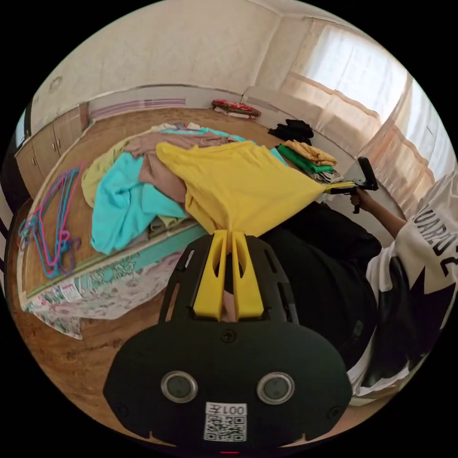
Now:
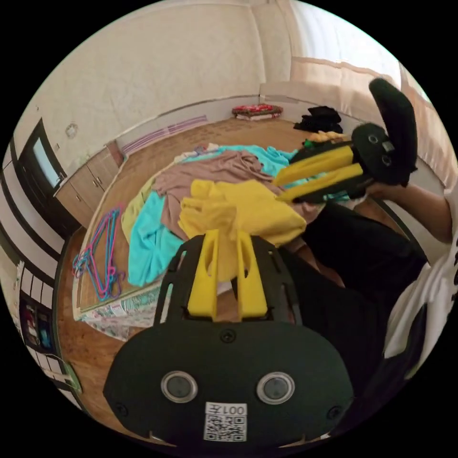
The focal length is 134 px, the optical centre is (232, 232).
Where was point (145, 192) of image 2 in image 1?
[116, 150]
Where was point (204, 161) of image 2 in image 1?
[185, 135]
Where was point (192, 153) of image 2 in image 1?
[172, 127]
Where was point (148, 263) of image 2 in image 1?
[120, 223]
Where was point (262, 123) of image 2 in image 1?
[239, 121]
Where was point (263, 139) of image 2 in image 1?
[240, 133]
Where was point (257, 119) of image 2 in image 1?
[234, 116]
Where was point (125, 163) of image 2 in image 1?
[89, 128]
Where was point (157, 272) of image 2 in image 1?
[131, 235]
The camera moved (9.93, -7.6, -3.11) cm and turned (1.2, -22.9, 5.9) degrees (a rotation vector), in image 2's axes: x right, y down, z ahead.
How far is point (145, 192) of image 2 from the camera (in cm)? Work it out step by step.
Match in image 1: (116, 150)
Lens distortion: too large to triangulate
Depth by eye ≈ 54.6 cm
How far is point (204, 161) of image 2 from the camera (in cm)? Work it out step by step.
Match in image 1: (185, 135)
Lens distortion: too large to triangulate
Depth by eye ≈ 62.6 cm
